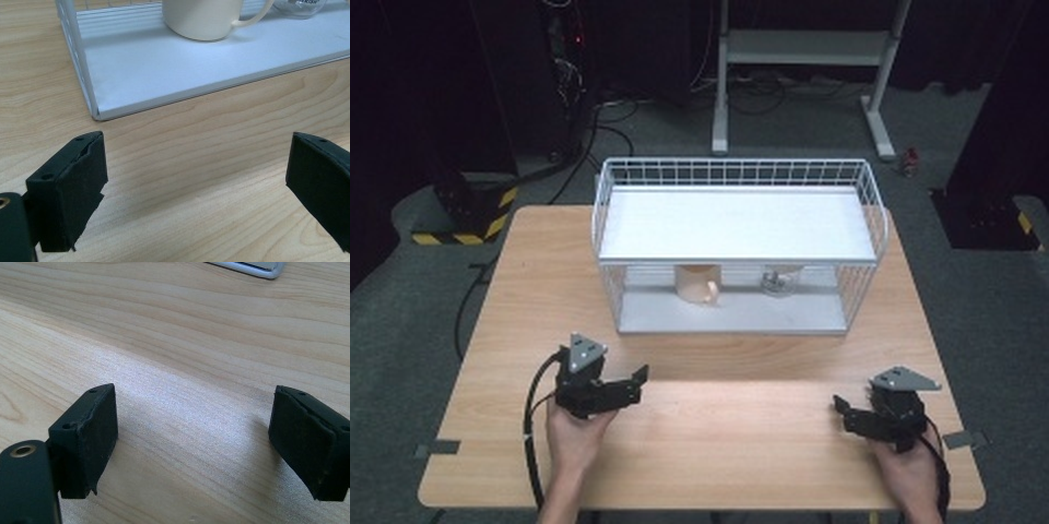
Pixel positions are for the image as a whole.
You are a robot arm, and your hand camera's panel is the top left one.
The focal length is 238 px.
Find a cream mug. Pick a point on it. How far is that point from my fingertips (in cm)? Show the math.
Where the fingertips would meet: pixel (193, 146), depth: about 11.4 cm
Cream mug: pixel (203, 19), depth: about 23.0 cm
Ahead = object depth - fingertip depth = 23.0 - 11.4 = 11.6 cm
Right of the fingertips: about 2.1 cm
Down from the fingertips: about -11.7 cm
Distance = sqrt(ahead^2 + right^2 + down^2) = sqrt(11.6^2 + 2.1^2 + (-11.7)^2) = 16.6 cm
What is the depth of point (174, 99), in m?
0.212
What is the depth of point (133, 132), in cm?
19.3
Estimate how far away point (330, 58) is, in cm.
27.2
